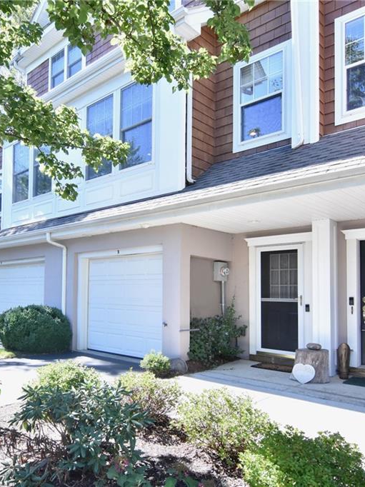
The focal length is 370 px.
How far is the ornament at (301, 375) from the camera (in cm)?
535.0
